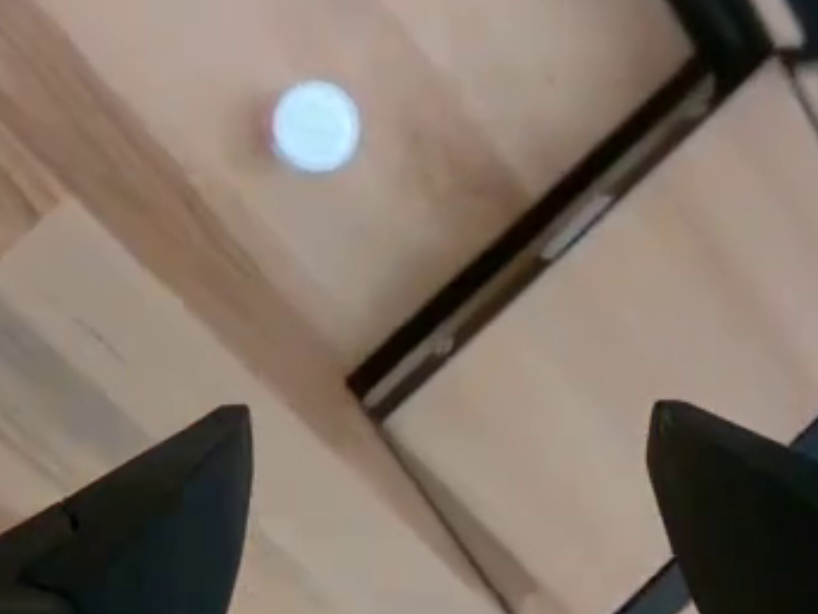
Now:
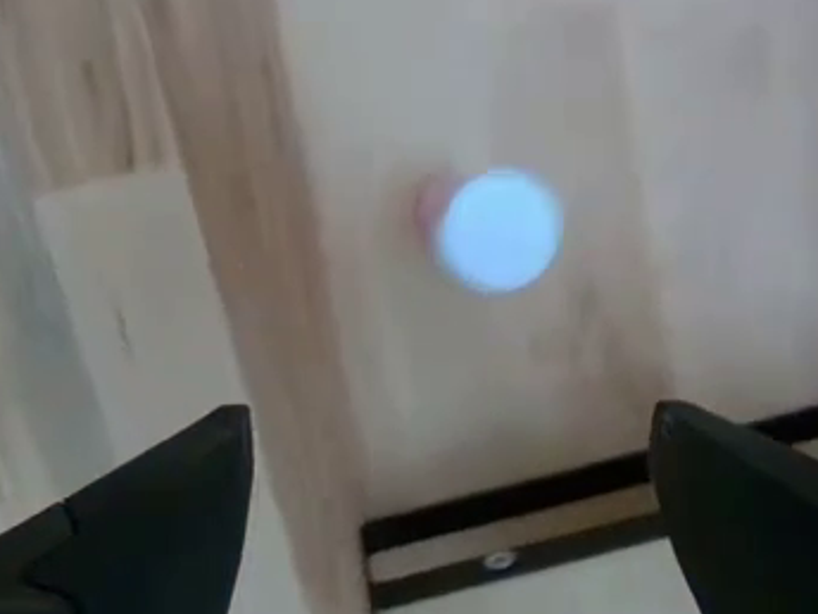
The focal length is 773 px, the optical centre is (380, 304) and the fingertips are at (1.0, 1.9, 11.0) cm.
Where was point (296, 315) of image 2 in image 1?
[217, 259]
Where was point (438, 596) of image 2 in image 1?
[415, 391]
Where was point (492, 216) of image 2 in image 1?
[306, 116]
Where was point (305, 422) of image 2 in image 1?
[269, 333]
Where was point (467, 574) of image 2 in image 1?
[428, 367]
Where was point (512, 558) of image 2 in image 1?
[452, 341]
